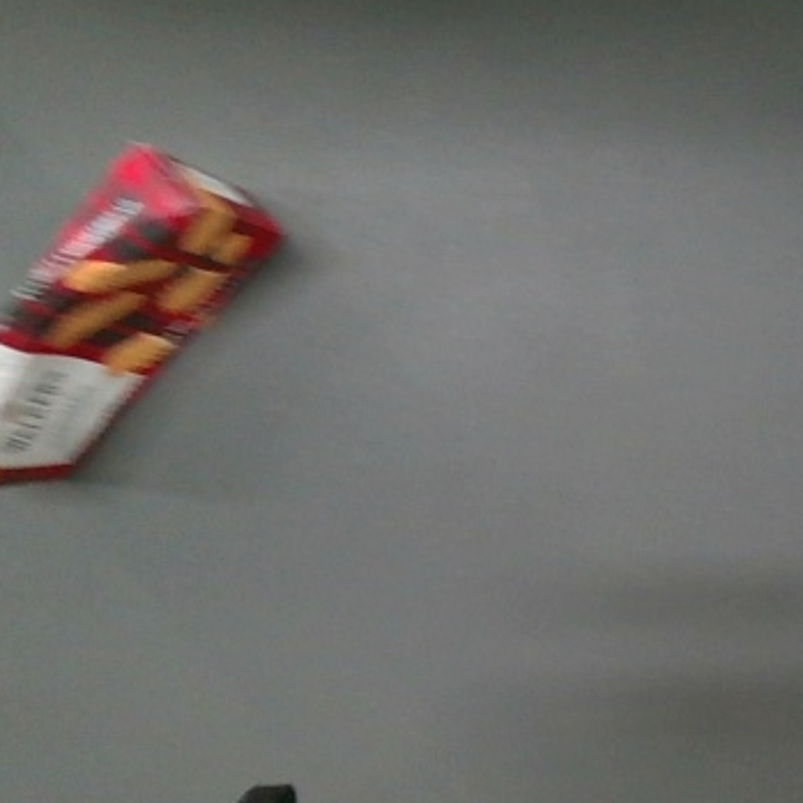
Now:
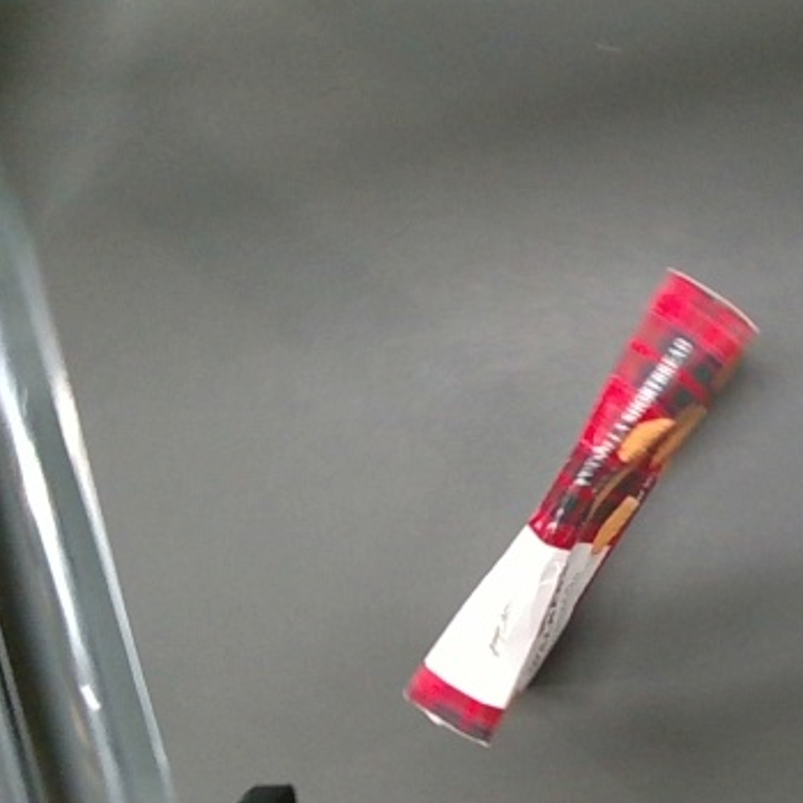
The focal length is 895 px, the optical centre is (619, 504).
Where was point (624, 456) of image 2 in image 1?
[79, 287]
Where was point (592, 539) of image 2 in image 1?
[96, 358]
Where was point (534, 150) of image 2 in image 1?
[132, 18]
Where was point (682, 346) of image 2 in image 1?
[130, 206]
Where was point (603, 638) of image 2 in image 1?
[134, 453]
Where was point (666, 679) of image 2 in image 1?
[181, 498]
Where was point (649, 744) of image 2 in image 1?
[160, 549]
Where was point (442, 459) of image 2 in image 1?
[18, 271]
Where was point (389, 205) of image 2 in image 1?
out of view
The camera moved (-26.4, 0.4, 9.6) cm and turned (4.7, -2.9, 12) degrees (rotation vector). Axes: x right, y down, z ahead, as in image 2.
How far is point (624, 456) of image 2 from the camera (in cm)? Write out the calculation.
Same point in image 1: (79, 287)
Lens distortion: small
Without the rotation = (79, 287) rotated by (-4.7, 2.9, -12) degrees = (120, 475)
Shift in x = 120 - 624 = -504 px
Pixels from centre = 120 - 619 = -499 px
Depth = (focal length * move right - pixels from centre * move ahead) / shift = (895 * (-26.4) - (-499) * 9.6) / (-504) = (-23628 - (-4790.4)) / (-504) = -18837.6 / (-504) = 37.4 cm
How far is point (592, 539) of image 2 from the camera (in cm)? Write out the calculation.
Same point in image 1: (96, 358)
Lens distortion: small
Without the rotation = (96, 358) rotated by (-4.7, 2.9, -12) degrees = (147, 538)
Shift in x = 147 - 592 = -445 px
Pixels from centre = 147 - 619 = -472 px
Depth = (focal length * move right - pixels from centre * move ahead) / shift = (895 * (-26.4) - (-472) * 9.6) / (-445) = (-23628 - (-4531.2)) / (-445) = -19096.8 / (-445) = 42.9 cm
